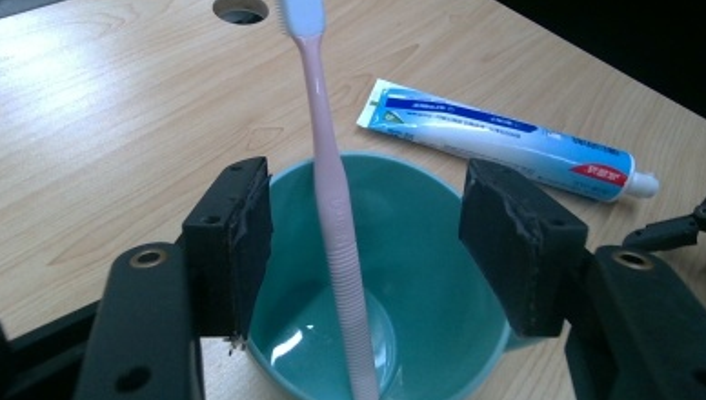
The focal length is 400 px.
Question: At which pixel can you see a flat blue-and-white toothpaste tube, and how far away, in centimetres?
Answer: 504,140, 27 cm

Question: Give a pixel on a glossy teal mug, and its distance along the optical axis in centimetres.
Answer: 430,286, 17 cm

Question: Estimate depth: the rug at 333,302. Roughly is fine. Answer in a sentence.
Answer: This image doesn't seem to have a rug in it.

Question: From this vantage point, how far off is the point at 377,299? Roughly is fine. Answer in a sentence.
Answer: The depth of the point at 377,299 is 20 cm.

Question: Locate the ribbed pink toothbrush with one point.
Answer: 333,215

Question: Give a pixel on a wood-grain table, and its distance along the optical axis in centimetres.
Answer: 93,113, 25 cm

